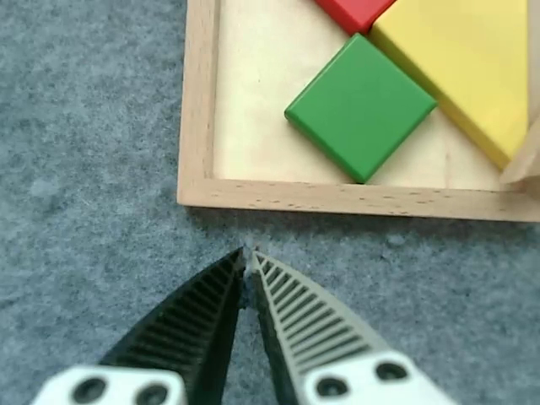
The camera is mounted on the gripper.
The spot occupied by the green square near column 360, row 107 is where the square wooden tray near column 254, row 51 needs to end up; what move in the camera's left/right, up/down and forward/back directions gets it there? I need it in cm. Use signs: + is right and up and forward. -> +3.4, -2.3, -1.2
Is the green square too wide for fingers limited to a 2 centimetres opening? Yes or no? -> yes
